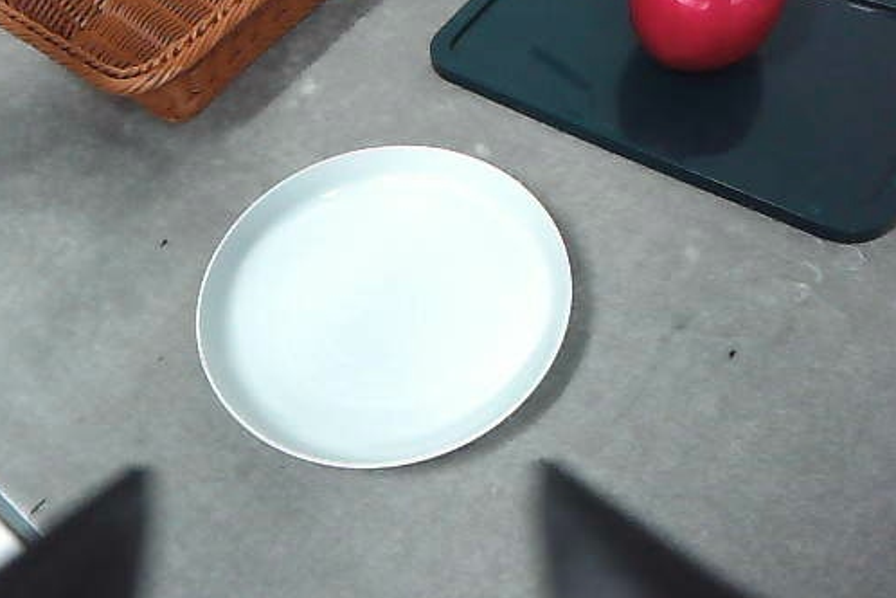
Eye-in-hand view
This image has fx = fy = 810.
**Question:** Compared to the plate seen at [384, 303], which way vertically is the wicker basket seen at [123, 24] in the image, down or up?
**Answer:** up

**Question:** Image-space vertical direction needed to move the plate seen at [384, 303] onto the dark tray seen at [790, 132]: up or down?
**Answer:** up

**Question:** Compared with 9.5 cm, is the plate seen at [384, 303] wider?
**Answer:** yes

**Question:** Left or right: which way does the dark tray seen at [790, 132] travel to reach the plate seen at [384, 303] in this shot?
**Answer:** left

**Question:** Compared to the plate seen at [384, 303], is the wicker basket seen at [123, 24] more to the left or to the right in this photo?
**Answer:** left

